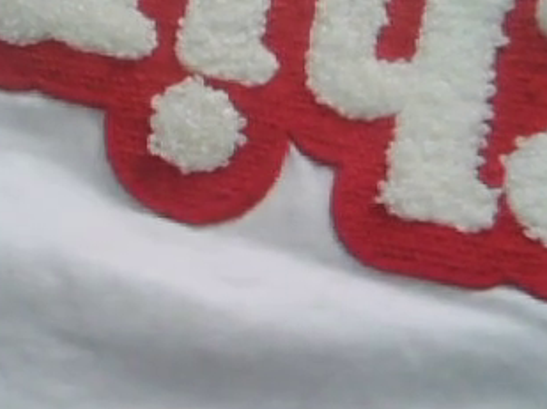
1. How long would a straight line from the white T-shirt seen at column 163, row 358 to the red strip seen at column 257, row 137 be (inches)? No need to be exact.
2
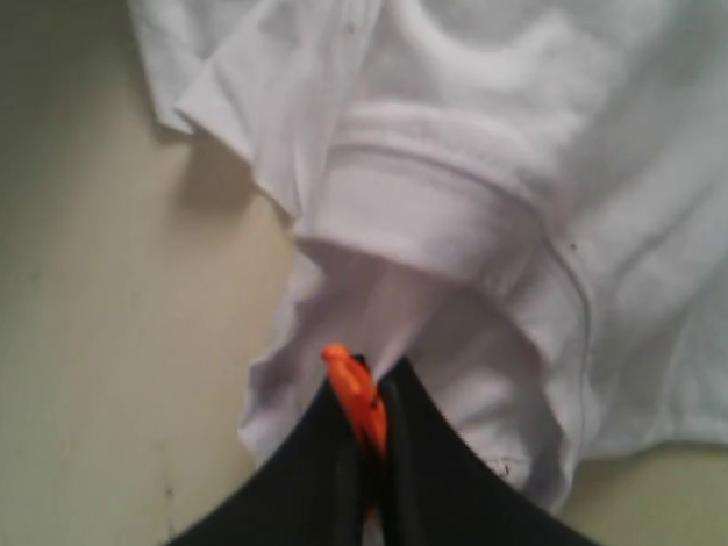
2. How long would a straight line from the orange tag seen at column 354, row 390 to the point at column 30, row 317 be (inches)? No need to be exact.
10
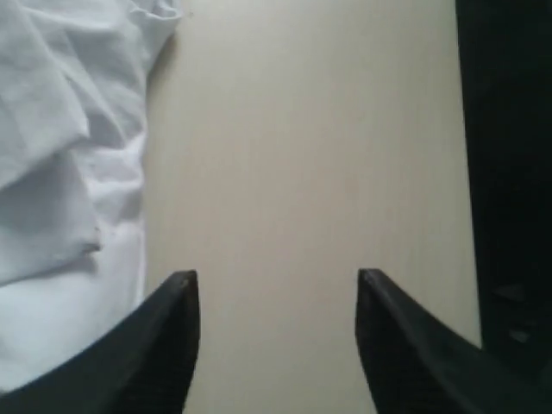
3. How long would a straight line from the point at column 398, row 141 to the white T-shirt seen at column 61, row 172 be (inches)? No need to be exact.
7
